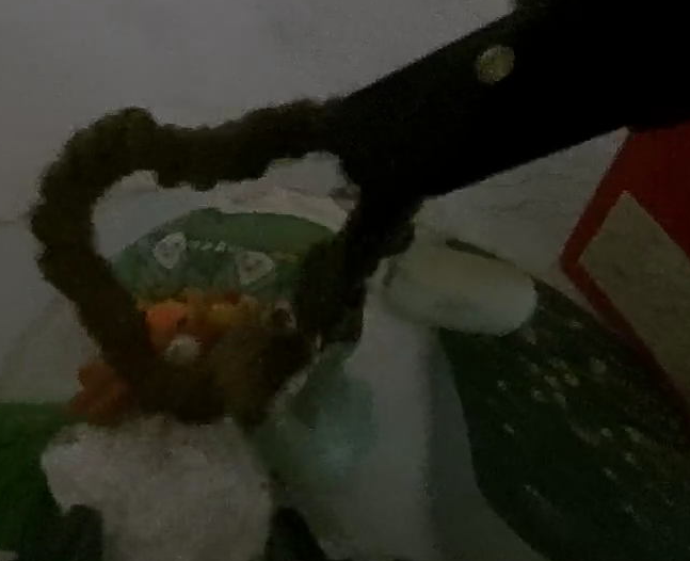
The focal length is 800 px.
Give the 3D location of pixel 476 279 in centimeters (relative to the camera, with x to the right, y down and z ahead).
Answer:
(4.0, 0.0, 24.0)

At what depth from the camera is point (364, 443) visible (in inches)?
7.36

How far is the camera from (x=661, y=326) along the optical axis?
0.845ft

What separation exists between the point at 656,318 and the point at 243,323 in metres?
0.168

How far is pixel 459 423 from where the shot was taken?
221mm

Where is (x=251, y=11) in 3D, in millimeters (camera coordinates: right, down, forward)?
(-42, -129, 360)

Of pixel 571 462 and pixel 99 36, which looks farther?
pixel 99 36

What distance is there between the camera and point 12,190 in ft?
0.755

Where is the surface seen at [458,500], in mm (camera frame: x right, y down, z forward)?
(31, 58, 203)

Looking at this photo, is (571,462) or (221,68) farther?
(221,68)

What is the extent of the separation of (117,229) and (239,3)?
18.0 centimetres

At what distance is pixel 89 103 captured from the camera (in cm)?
27.3

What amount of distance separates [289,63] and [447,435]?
0.615ft

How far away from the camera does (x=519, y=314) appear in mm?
246

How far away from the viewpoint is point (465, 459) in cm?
21.4

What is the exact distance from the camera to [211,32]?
336 mm

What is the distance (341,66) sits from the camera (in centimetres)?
34.6

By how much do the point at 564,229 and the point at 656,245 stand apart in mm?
61

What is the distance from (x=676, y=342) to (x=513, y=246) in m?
0.072
